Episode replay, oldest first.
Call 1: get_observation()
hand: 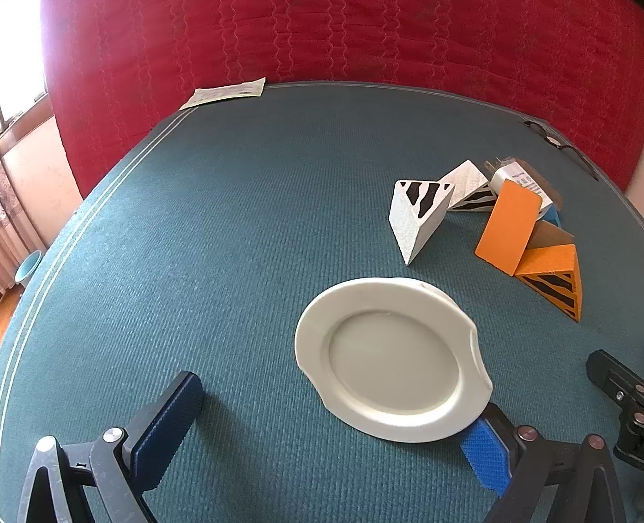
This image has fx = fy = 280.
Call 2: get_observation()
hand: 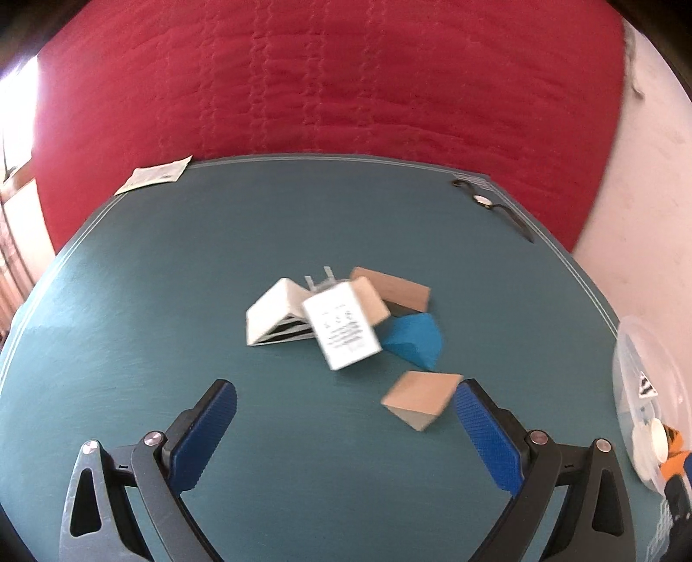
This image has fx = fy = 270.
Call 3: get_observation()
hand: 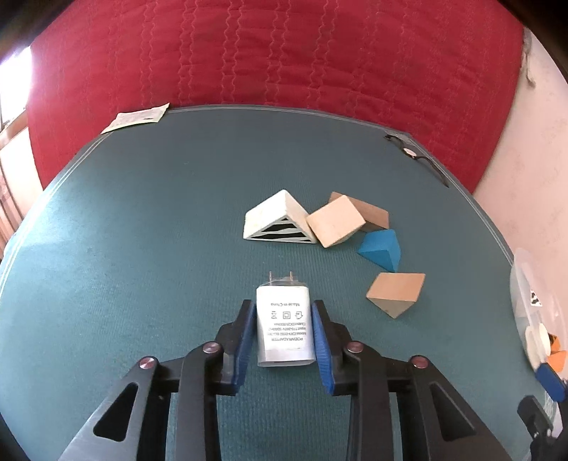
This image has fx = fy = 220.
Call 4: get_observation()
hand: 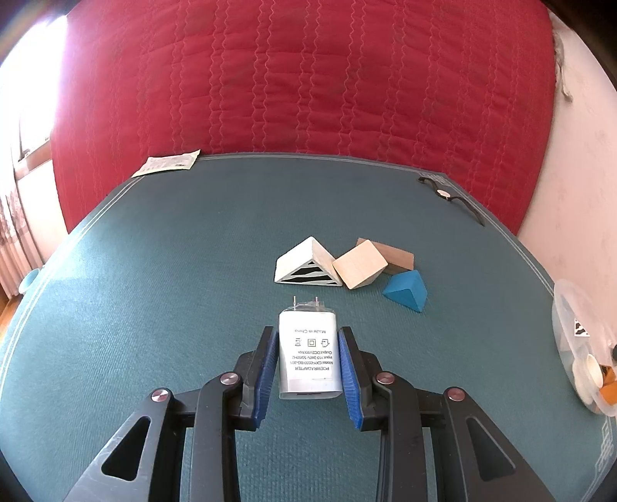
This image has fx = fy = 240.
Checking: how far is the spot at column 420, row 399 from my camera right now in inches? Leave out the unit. 2.8
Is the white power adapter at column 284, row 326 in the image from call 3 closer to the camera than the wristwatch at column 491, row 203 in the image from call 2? yes
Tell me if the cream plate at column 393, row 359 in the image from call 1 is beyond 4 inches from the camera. no
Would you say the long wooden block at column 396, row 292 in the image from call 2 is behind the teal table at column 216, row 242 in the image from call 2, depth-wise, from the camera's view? no
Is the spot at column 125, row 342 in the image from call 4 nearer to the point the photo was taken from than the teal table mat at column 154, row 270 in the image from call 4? yes
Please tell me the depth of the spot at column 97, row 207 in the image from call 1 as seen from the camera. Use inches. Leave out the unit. 8.4
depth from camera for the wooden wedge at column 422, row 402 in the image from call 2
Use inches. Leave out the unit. 5.0
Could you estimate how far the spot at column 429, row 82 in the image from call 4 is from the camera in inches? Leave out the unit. 15.1
